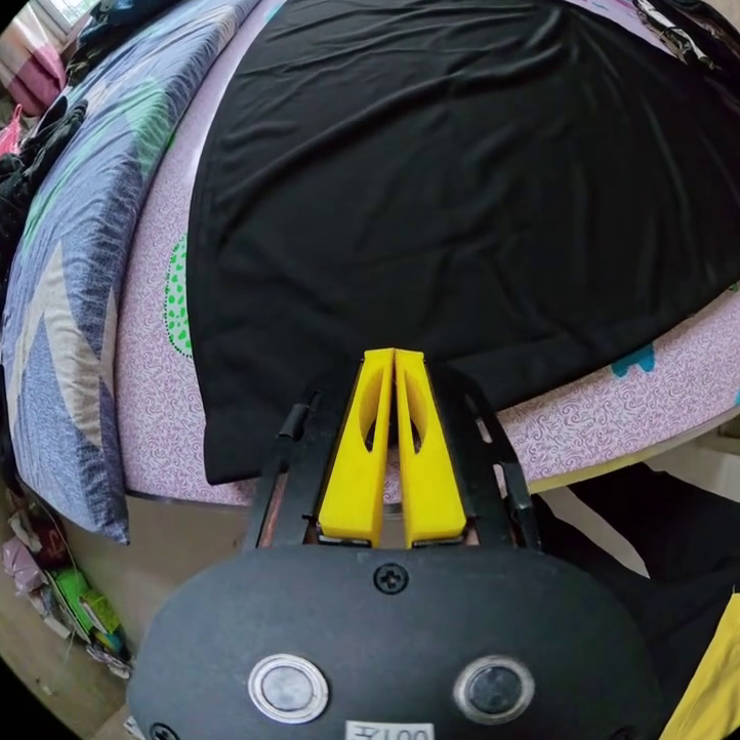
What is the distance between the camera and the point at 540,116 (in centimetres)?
18.6

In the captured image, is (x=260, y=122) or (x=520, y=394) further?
(x=260, y=122)

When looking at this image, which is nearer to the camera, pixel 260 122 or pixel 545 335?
pixel 545 335

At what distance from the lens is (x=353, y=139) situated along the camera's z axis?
0.691 ft

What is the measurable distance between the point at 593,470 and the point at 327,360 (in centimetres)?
22.5

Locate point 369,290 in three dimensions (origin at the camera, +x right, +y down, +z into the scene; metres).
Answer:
(-0.001, -0.056, 0.200)

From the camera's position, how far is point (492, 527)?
0.197 ft

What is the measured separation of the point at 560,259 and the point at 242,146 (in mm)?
318

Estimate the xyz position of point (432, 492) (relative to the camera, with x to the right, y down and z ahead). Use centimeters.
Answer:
(1.6, 3.2, 7.0)

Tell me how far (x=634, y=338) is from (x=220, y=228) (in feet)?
1.191

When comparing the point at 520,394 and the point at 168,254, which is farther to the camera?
the point at 168,254

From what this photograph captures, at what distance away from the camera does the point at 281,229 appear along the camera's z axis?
8.34 inches

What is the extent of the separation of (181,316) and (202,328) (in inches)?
1.23

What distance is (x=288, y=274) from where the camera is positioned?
0.682 feet

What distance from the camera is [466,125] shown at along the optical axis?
0.197 metres

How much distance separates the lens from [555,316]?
7.16 inches

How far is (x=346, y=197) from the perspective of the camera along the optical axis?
0.207 m

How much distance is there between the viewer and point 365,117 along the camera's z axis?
0.692 ft

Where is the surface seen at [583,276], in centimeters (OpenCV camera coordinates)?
(16.6, -7.3, 17.9)

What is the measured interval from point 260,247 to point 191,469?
0.194 metres

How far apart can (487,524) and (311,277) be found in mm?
193
